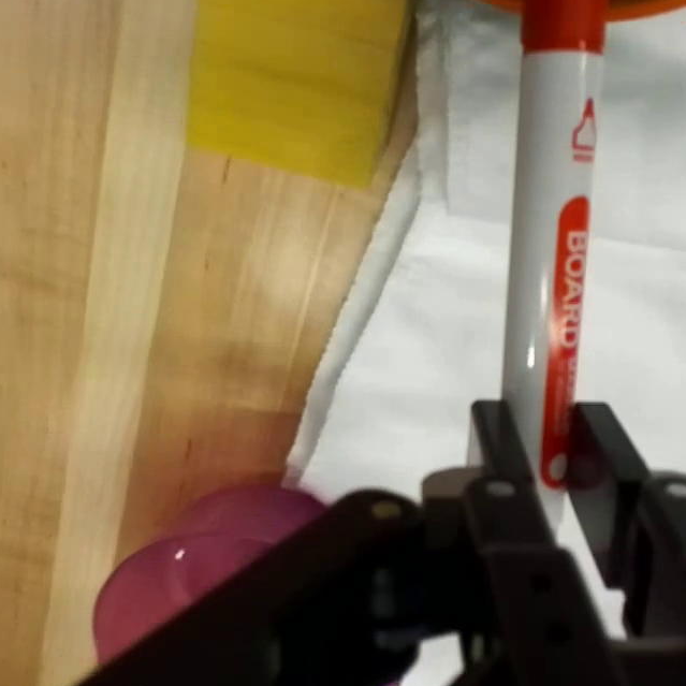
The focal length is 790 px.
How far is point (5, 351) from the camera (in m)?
0.306
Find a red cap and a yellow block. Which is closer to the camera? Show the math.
Red cap: at (564, 19), depth ≈ 14.5 cm
Yellow block: at (298, 77), depth ≈ 20.0 cm
Compare the depths: 14.5 < 20.0
Closer to the camera: red cap
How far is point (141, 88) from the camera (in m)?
0.254
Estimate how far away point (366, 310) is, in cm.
27.9
